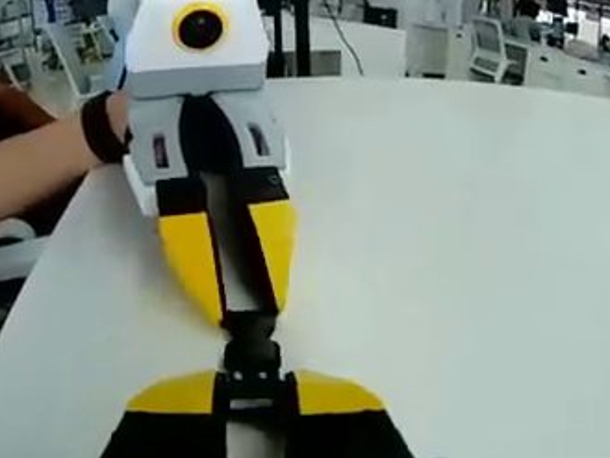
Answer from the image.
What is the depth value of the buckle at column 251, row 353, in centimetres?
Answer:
About 13.7 centimetres from the camera.
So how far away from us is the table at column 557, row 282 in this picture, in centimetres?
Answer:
About 17.5 centimetres.
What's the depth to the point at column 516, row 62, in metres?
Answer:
Around 2.643 metres.
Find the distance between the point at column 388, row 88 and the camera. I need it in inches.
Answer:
It's roughly 21.5 inches from the lens.
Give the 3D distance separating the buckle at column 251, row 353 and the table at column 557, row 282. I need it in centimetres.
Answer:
Straight line: 15.8 centimetres.
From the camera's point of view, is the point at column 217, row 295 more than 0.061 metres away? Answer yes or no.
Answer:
yes
